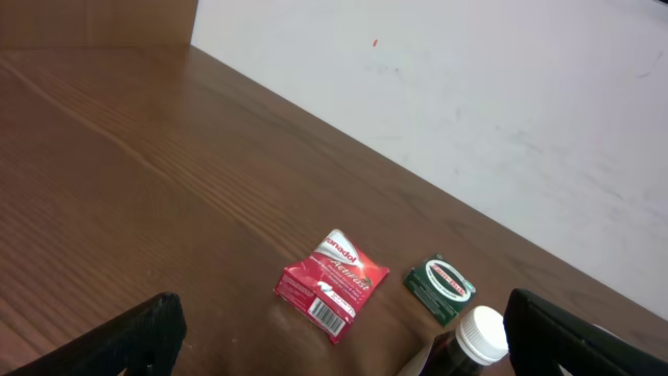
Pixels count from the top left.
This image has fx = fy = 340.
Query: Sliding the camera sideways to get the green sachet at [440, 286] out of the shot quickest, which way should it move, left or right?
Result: Left.
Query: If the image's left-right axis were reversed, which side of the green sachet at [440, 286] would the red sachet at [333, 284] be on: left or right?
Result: Right.
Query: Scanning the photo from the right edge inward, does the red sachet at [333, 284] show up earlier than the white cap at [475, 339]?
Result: No.
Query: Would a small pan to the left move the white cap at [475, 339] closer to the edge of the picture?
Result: Yes.
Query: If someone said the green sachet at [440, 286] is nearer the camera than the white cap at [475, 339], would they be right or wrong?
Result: Wrong.
